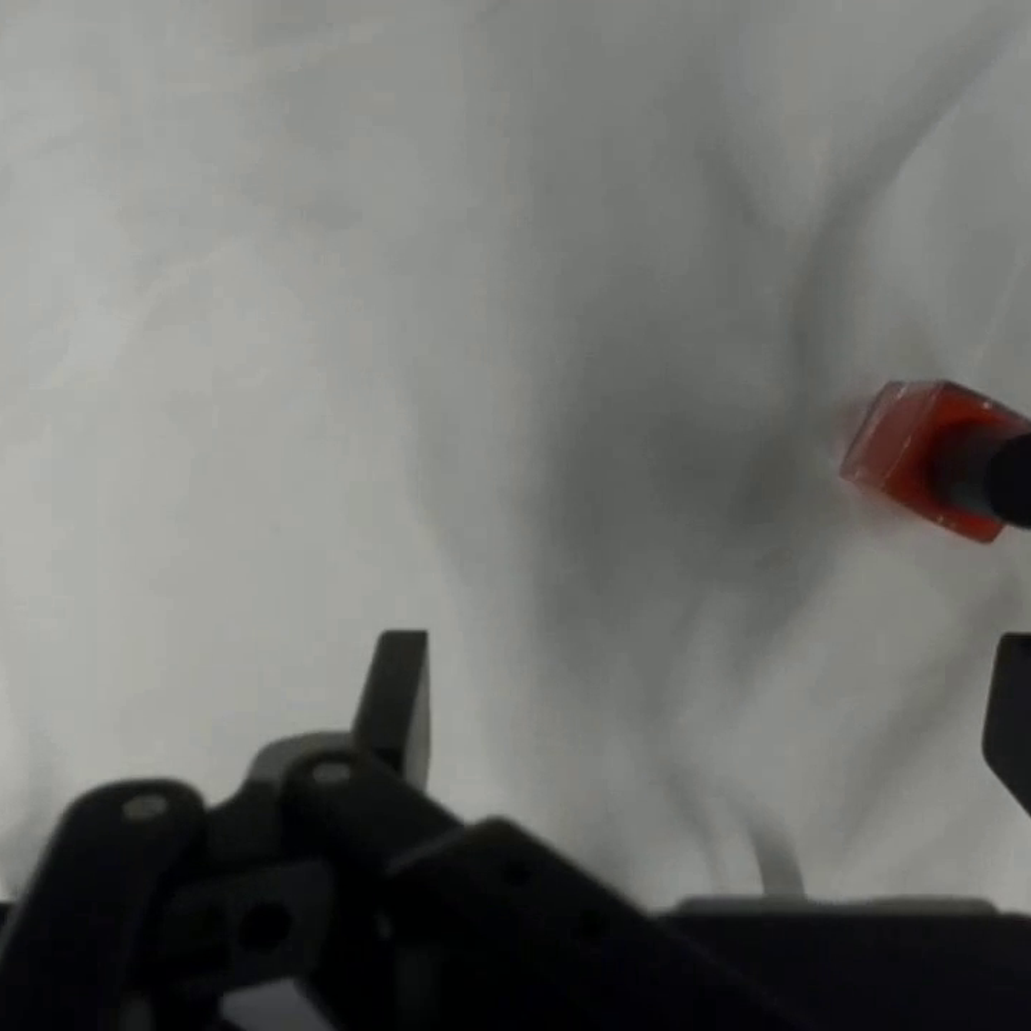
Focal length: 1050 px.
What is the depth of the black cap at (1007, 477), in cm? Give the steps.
Physical size ≈ 1.6 cm
Edge pixels: (994, 517), (1023, 430)
Size in pixels = √((1023 − 994)² + (517 − 430)²) = 92 px
Depth = focal length × physical size / size in pixels = 1050 × 1.6 / 92 = 18.3 cm
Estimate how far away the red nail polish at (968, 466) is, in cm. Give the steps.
Physical size ≈ 2.7 cm
Edge pixels: (940, 524), (1000, 405)
Size in pixels = √((1000 − 940)² + (524 − 405)²) = 133 px
Depth = focal length × physical size / size in pixels = 1050 × 2.7 / 133 = 21.3 cm
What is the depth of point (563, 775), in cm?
27.8
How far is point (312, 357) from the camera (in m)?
0.27
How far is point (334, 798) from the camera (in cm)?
11.0
